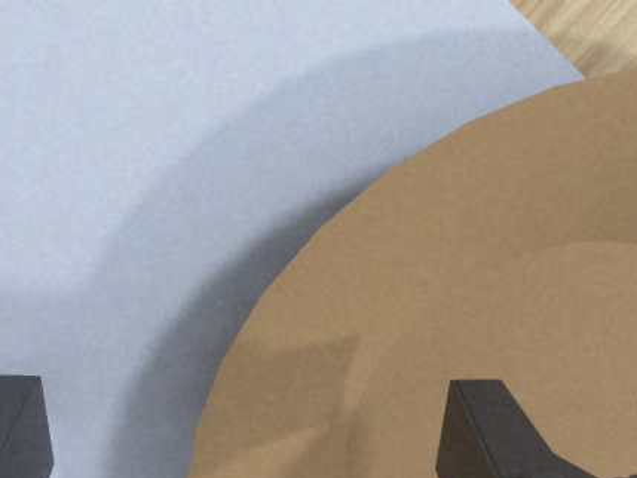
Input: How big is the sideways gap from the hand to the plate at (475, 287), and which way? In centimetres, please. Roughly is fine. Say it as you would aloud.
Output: five centimetres right
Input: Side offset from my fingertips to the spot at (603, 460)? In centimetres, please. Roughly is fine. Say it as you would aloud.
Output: nine centimetres right
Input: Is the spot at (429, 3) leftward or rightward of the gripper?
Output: right
